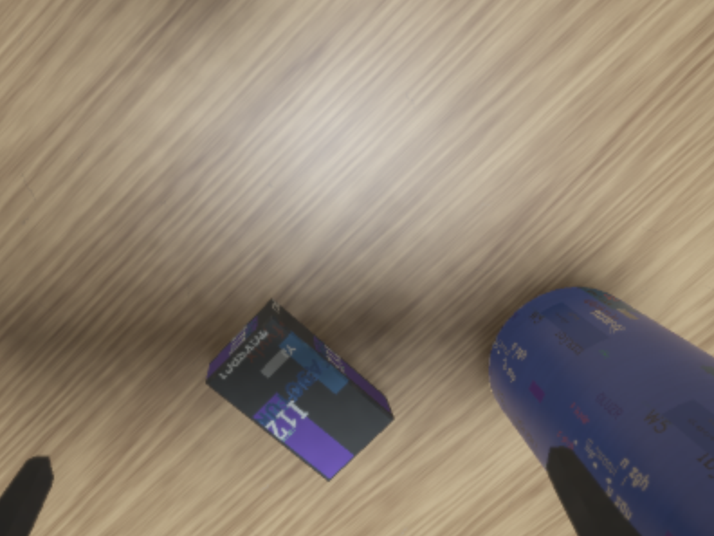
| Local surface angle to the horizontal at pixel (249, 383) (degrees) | 0 degrees |
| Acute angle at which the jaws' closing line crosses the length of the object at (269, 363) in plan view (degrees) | 44 degrees |
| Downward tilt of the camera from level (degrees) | 72 degrees |
